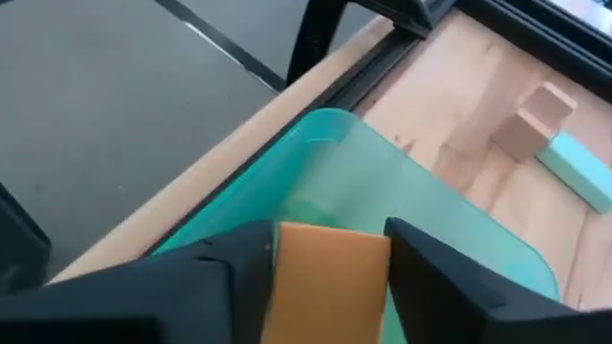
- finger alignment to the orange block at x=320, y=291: 0.4cm left, 0.5cm down
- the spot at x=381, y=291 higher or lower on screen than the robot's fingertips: lower
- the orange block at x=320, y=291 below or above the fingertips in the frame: below
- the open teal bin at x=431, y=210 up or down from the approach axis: down
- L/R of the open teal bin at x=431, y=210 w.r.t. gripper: right
